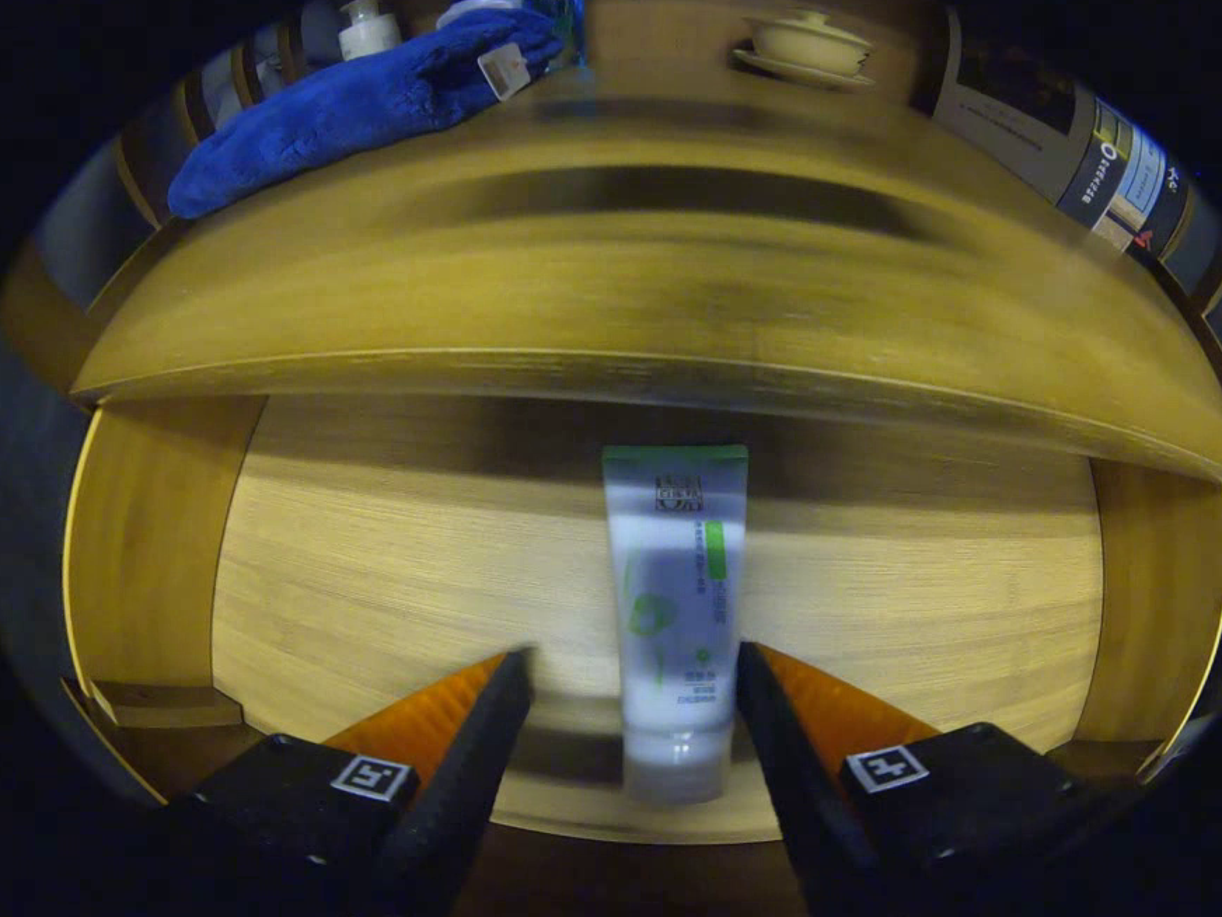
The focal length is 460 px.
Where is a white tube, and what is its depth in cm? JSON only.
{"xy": [676, 617], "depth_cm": 13.7}
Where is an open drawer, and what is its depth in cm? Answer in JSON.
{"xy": [394, 561], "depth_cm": 16.5}
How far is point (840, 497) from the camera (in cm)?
17.0
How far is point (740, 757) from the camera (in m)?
0.15
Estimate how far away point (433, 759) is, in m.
0.08
